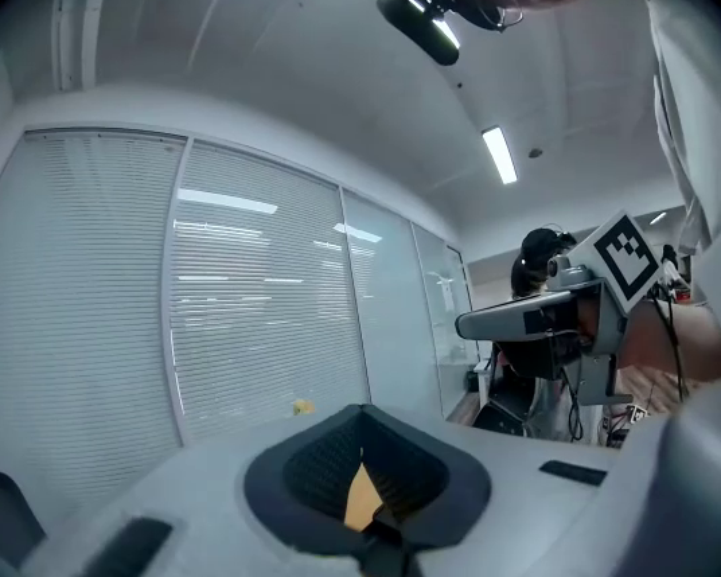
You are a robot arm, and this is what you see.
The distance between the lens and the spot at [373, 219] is 6.0 ft.
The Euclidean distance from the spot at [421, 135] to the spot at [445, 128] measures 1.1 ft.
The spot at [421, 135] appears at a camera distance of 7.6 ft.
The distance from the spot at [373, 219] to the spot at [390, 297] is 2.4 ft.
